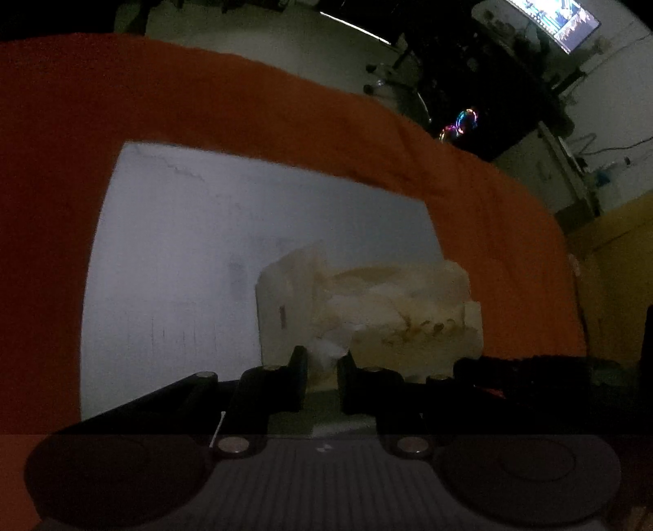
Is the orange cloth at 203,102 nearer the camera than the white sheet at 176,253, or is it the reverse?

white sheet

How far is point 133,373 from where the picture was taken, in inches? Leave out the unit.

6.1

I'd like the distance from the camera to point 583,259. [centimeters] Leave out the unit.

71.2

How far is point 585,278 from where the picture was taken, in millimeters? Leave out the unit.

698

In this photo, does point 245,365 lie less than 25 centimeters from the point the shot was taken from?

yes

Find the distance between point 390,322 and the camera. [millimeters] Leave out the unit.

149

